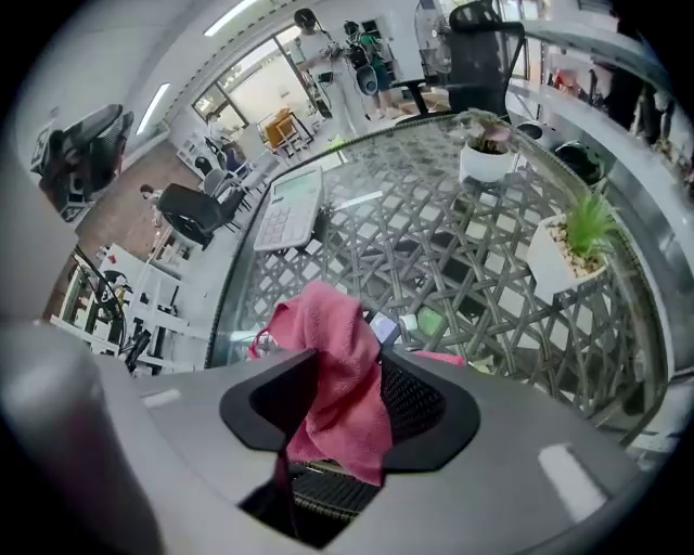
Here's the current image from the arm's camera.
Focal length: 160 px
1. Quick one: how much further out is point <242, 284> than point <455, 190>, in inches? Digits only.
2.8
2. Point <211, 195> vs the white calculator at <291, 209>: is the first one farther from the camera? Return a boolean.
true
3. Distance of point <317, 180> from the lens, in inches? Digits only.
9.3
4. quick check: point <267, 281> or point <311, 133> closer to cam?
point <267, 281>
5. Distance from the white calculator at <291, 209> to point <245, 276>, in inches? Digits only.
5.6
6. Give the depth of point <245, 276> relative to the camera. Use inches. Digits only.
10.2
